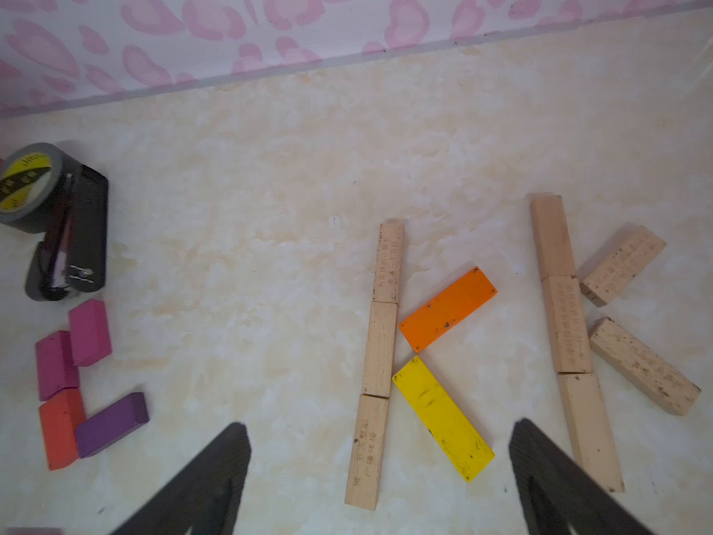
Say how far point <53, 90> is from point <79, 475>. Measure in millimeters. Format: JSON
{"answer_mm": 526}
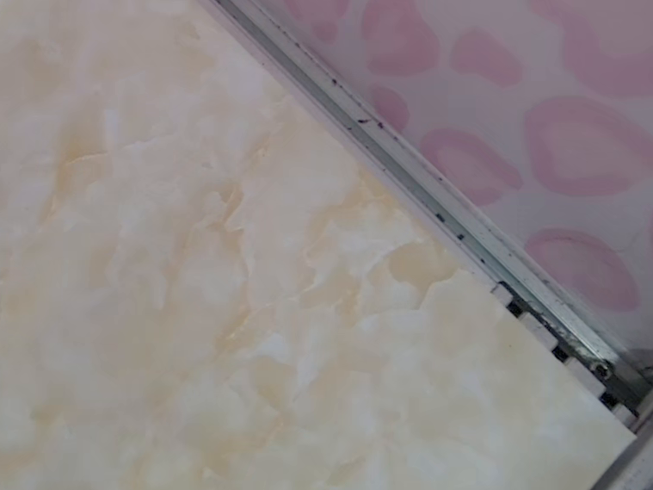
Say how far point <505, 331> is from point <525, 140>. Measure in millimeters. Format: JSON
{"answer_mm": 95}
